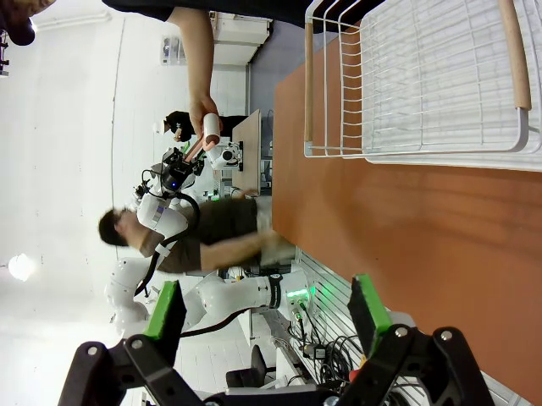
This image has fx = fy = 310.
<question>How far apart are the point at (98, 200) and the point at (328, 78) in real space, point to point? Measure in mm. Digits only.</question>
<answer>3079</answer>
<question>Pick the farther one: the point at (49, 180) or the point at (328, 78).</question>
<answer>point at (49, 180)</answer>
<question>The point at (412, 186) and the point at (448, 280): which one is nearer to the camera?</question>
<answer>point at (448, 280)</answer>
<question>More than 1000 millimeters between the camera and the point at (47, 338)? (Y/N)</question>
<answer>Y</answer>
